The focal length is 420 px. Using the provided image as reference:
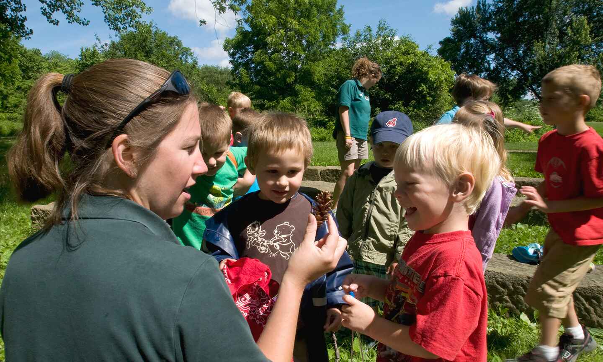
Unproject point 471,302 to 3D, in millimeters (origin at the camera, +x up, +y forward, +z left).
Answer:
(-410, 1415, -574)

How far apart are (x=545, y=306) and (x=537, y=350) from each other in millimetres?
304

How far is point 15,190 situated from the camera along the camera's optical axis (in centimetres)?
124

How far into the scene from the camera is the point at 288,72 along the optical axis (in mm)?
33594

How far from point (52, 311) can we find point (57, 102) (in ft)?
2.02

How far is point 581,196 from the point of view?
8.48ft

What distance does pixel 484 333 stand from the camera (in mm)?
1562

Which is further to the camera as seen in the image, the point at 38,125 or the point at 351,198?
the point at 351,198

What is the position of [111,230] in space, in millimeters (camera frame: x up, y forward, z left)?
(-111, 941, 427)

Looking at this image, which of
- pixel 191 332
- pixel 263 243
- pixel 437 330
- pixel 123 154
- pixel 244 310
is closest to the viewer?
pixel 191 332

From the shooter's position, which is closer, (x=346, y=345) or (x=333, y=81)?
(x=346, y=345)

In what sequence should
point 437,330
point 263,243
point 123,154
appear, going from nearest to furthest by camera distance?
point 123,154 < point 437,330 < point 263,243

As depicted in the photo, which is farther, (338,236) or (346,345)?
(346,345)

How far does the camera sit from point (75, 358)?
0.88m

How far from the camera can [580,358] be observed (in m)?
2.87

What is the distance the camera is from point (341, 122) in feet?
18.3

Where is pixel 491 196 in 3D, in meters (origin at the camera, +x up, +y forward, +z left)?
(-0.09, 2.49, -1.13)

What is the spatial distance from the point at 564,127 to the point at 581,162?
28cm

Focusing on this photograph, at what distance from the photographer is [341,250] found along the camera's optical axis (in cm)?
148

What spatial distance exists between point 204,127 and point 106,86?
1958mm

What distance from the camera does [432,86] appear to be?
25.8 m

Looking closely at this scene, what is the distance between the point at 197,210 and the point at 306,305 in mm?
1502

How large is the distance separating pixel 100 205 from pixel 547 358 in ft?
9.27
